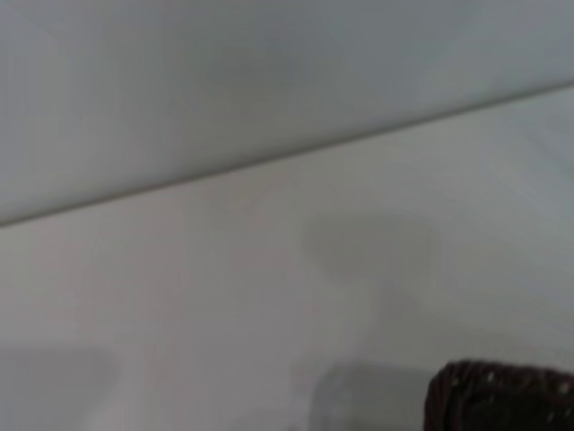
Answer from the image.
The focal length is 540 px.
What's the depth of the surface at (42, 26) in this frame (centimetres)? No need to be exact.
roughly 28 cm
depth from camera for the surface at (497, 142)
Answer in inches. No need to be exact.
roughly 20 in
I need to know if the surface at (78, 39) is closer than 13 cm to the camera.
nope
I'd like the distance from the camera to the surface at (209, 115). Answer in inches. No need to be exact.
roughly 15 in
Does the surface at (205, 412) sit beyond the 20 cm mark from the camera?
yep
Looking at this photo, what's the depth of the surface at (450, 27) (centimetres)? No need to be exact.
roughly 41 cm
